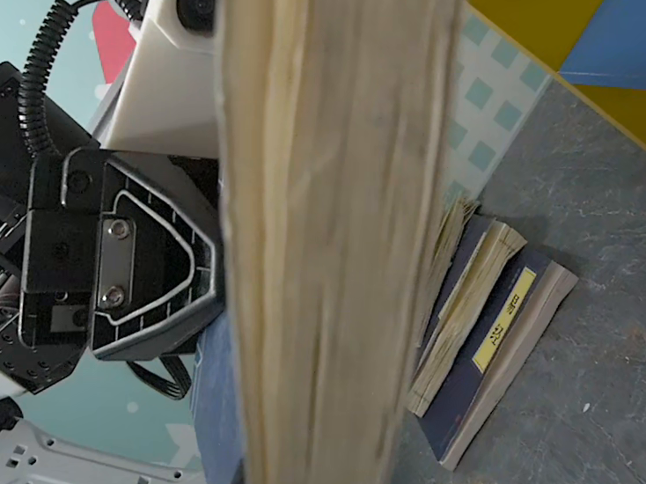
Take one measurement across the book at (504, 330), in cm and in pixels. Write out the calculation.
True span ≈ 18.3 cm
Opposite edges: (430, 446), (550, 260)
Span in pixels = √((550 − 430)² + (446 − 260)²) = 221 px
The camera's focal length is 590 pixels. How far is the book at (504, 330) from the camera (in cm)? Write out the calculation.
Distance from the camera = focal length × true span ÷ span in pixels = 590 × 18.3 ÷ 221 = 48.9 cm
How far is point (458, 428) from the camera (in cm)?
49.2
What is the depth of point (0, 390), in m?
0.351
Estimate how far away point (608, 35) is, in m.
0.362
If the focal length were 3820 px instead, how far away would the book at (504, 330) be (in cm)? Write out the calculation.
Distance from the camera = focal length × true span ÷ span in pixels = 3820 × 18.3 ÷ 221 = 316.3 cm
